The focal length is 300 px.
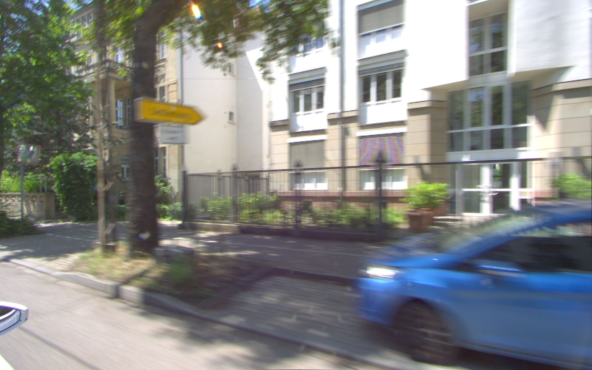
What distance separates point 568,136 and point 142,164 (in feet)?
43.8

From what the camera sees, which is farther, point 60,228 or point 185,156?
point 185,156

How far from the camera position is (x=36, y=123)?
1557 centimetres

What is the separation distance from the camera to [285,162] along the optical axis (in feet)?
52.8

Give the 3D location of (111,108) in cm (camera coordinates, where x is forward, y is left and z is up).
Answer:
(665, 407, 174)

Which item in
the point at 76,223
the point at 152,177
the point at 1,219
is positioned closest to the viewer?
the point at 152,177

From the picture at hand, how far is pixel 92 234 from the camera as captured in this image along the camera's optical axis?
1060cm

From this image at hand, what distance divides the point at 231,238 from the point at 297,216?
2057 mm

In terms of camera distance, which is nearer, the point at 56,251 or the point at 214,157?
the point at 56,251

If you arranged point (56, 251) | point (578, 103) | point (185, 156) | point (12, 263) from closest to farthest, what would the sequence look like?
point (12, 263) < point (56, 251) < point (578, 103) < point (185, 156)

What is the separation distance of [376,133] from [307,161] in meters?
3.69

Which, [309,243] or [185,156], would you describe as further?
[185,156]

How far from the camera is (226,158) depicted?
2428 cm

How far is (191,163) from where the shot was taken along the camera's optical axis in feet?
69.5

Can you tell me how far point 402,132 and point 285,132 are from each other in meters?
6.05

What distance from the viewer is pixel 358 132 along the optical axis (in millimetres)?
14158

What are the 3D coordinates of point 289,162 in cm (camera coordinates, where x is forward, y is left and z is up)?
(1607, 39, 147)

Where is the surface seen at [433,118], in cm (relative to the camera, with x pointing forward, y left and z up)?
(1274, -575, 293)

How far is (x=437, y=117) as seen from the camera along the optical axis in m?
12.8

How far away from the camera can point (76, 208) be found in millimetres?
14774

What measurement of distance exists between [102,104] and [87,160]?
10.5 meters

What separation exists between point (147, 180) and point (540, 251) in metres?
6.33

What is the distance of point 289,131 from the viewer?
52.6 feet
